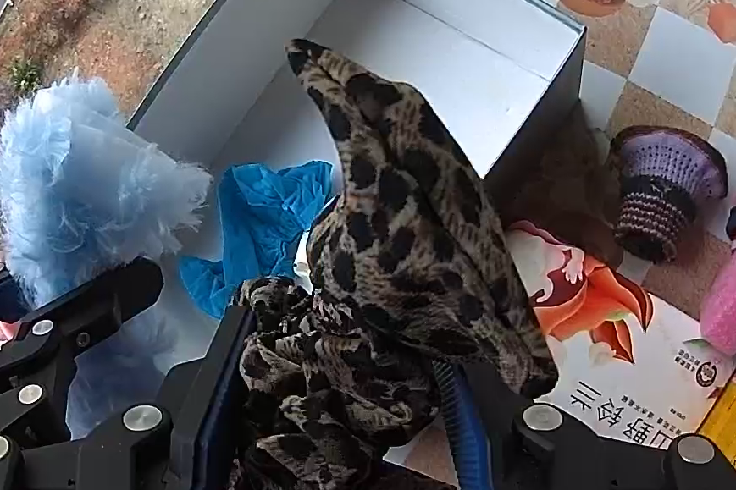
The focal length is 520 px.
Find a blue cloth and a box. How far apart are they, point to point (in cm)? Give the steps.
Blue cloth: at (264, 206), depth ≈ 35.0 cm
Box: at (490, 54), depth ≈ 33.6 cm
Difference across the image ≈ 18.4 cm
Depth difference = 35.0 - 33.6 = 1.4 cm
Total distance = sqrt(difference across the image^2 + depth difference^2) = sqrt(18.4^2 + 1.4^2) = 18.5 cm
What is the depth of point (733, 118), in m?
0.265
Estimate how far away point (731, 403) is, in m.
0.180
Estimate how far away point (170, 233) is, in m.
0.155
